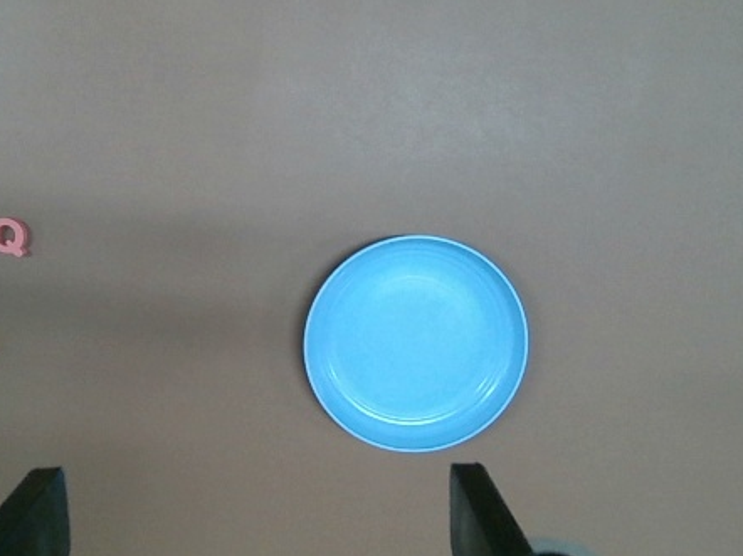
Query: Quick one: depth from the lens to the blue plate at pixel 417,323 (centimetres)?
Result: ~58.9 centimetres
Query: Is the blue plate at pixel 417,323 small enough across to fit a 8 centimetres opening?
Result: no
